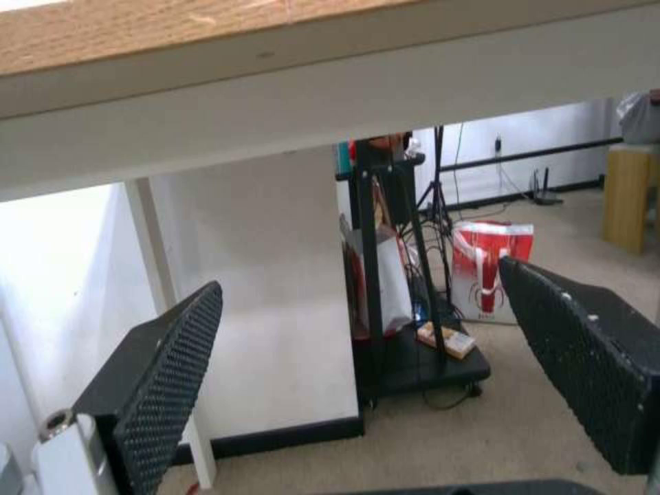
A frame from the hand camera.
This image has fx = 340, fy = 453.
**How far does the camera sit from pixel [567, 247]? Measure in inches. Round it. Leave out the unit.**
78

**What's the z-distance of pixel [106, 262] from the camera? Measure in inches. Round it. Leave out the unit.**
33

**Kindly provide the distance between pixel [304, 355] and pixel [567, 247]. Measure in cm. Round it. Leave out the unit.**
182

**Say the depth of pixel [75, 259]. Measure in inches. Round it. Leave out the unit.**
33

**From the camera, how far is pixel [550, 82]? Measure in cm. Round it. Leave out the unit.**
22

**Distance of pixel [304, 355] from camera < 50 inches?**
yes

